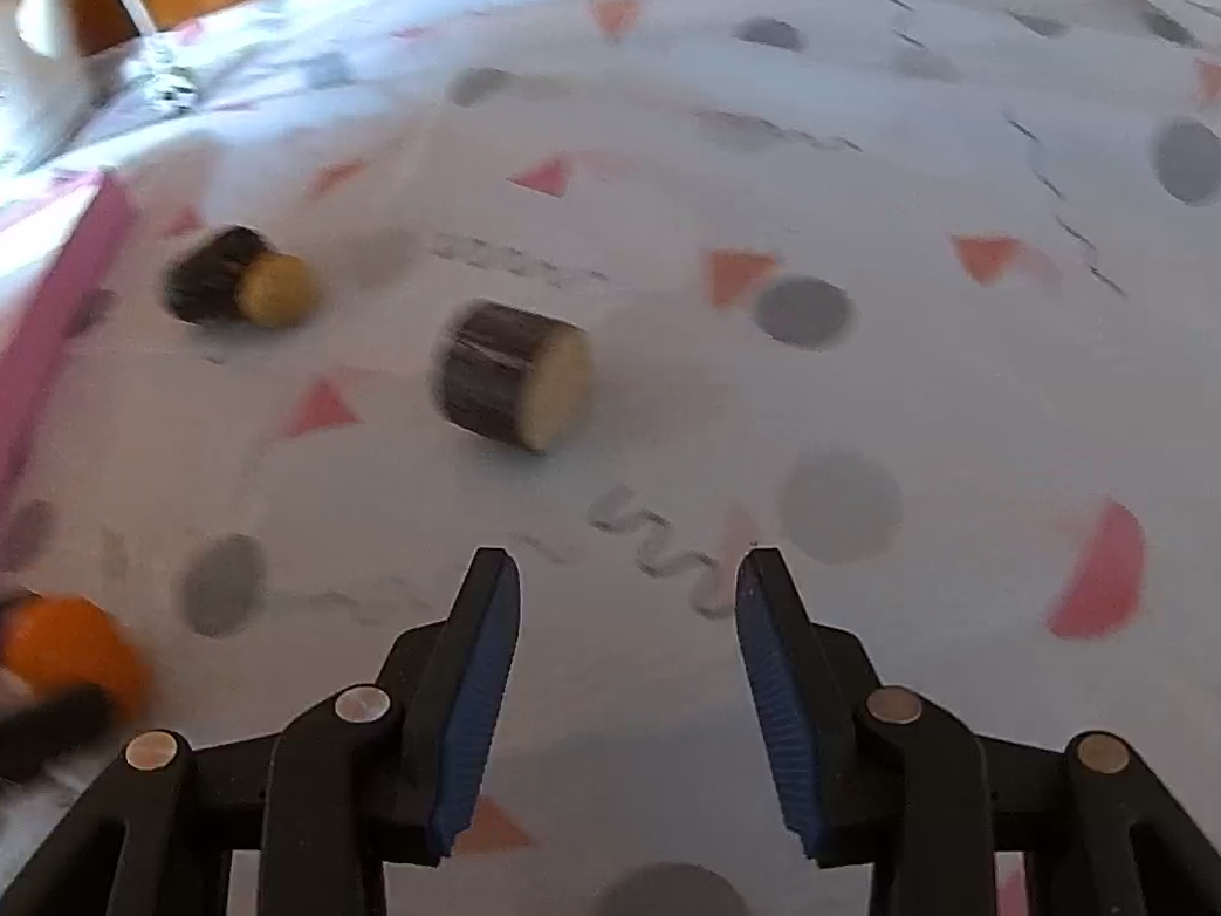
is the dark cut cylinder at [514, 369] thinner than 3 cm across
No.
